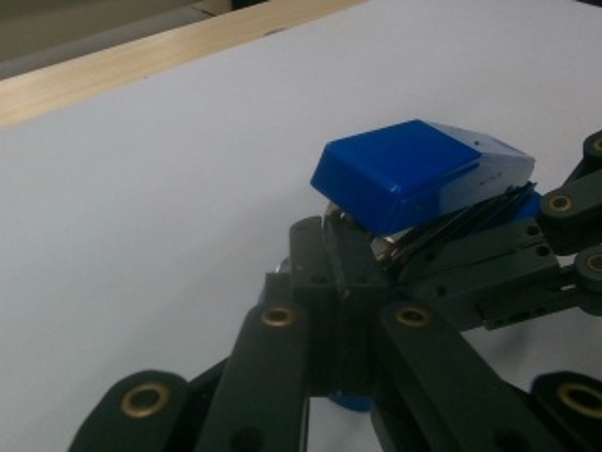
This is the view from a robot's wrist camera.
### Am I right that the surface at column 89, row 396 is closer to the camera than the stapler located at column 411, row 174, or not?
no

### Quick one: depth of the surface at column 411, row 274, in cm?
~10.7 centimetres

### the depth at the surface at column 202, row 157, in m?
~0.206 metres

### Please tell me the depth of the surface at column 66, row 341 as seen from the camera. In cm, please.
~13.3 centimetres

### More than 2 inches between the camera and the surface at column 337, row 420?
yes

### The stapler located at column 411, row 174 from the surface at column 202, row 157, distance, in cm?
~14.5 centimetres

